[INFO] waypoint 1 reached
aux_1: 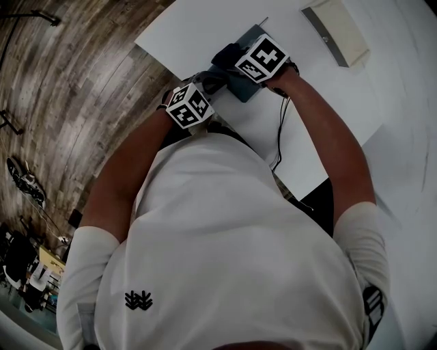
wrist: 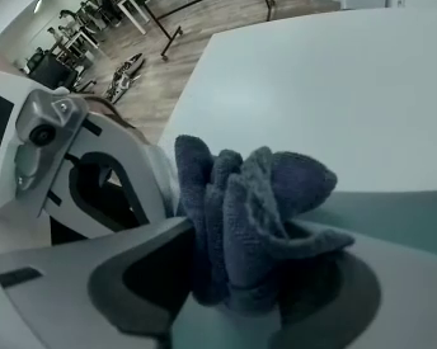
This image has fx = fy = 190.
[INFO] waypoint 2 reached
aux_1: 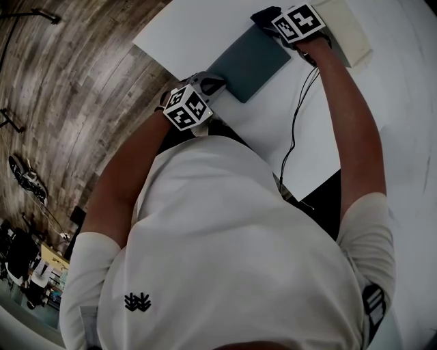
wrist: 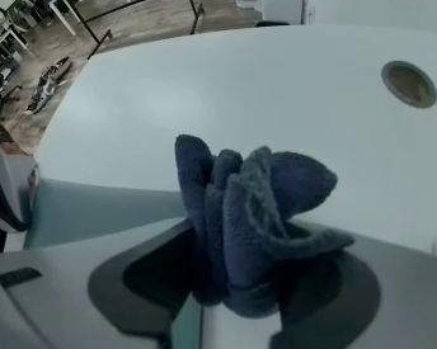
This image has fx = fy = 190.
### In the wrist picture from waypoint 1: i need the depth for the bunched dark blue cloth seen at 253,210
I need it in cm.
9.0cm

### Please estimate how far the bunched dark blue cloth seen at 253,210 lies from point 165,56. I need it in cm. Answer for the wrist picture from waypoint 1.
217.2cm

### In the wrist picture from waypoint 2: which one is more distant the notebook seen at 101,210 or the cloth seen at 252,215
the notebook

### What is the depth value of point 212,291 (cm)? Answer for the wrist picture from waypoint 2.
10.1cm

